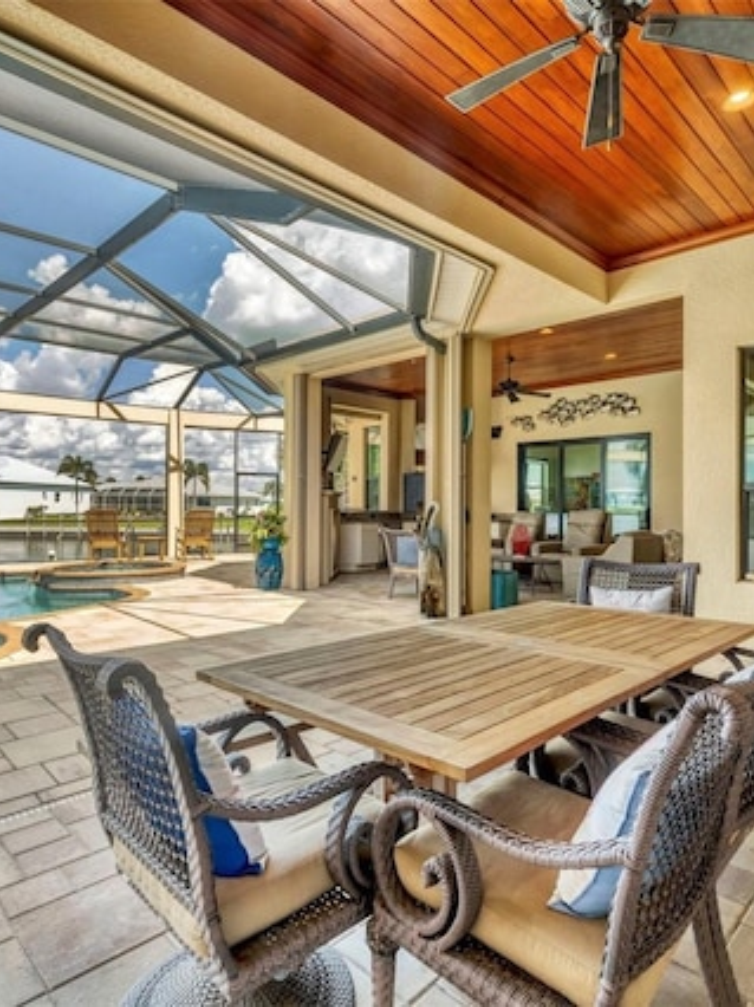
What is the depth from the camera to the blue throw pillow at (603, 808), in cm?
97.0
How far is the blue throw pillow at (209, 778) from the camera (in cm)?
105.0
